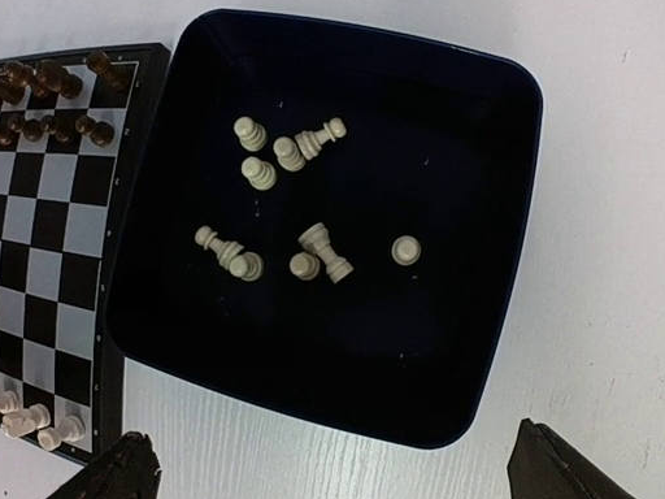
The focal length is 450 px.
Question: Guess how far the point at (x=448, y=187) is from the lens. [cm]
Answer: 24.0

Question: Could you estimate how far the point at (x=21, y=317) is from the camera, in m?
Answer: 0.254

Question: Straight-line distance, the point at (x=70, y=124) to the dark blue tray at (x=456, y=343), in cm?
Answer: 27.3

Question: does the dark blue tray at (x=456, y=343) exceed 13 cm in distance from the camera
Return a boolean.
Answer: true

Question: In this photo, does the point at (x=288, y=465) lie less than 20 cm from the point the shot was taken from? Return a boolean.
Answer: false

